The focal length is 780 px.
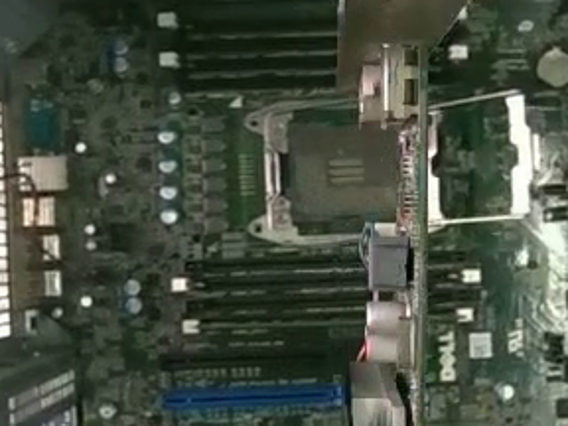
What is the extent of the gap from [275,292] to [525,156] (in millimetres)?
144

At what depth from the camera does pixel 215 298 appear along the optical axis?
16.02 inches

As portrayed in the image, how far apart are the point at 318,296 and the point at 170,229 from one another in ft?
0.278

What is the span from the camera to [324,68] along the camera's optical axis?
0.413 m

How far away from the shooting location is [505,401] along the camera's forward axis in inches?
15.69

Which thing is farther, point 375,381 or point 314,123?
point 314,123

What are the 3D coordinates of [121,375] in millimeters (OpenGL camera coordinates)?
(-85, -86, -410)

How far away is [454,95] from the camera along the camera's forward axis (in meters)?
0.411

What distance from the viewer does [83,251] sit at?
410 mm

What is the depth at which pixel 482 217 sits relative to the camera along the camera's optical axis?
15.13 inches

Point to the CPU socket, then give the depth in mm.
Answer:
[310,168], 411 mm

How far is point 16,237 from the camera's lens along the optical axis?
0.386 meters

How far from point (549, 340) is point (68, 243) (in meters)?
0.257

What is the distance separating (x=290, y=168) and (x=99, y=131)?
0.334 feet

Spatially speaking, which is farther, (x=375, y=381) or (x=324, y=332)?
(x=324, y=332)

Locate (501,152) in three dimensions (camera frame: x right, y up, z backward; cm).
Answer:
(11.6, 3.2, -40.9)

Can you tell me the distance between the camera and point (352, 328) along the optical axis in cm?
40.3

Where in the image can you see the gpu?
(393, 298)
